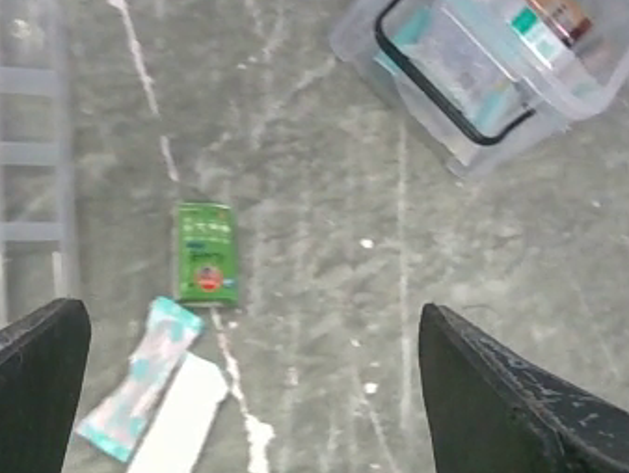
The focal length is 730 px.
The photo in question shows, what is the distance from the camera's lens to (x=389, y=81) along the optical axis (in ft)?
1.710

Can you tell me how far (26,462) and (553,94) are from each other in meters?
0.388

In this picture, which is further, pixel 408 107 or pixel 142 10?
pixel 408 107

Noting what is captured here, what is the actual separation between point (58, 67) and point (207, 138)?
0.099 meters

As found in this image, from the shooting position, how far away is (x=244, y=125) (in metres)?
0.474

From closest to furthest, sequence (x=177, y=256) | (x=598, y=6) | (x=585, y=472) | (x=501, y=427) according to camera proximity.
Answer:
(x=585, y=472) < (x=501, y=427) < (x=177, y=256) < (x=598, y=6)

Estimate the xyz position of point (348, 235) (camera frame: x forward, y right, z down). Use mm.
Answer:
(483, 22, -1)

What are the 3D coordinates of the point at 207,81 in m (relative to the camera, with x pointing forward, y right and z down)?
(0.473, -0.070, -0.102)

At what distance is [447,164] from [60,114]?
0.275 metres

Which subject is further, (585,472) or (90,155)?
(90,155)

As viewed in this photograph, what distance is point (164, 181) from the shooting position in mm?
437

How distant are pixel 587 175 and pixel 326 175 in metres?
0.242

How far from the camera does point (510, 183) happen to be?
0.561 metres

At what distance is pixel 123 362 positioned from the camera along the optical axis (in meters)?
0.394

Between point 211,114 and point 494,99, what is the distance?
0.601 feet

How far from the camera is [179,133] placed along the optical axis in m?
0.452

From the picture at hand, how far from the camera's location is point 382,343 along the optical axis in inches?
18.45

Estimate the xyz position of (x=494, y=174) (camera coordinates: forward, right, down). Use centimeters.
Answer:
(55.6, 13.5, -4.7)

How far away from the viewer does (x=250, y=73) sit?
48.9 cm

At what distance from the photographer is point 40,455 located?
120 mm

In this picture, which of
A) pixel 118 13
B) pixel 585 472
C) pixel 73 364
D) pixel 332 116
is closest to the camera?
pixel 585 472

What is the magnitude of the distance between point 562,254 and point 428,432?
18.9 cm

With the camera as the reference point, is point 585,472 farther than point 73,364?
No
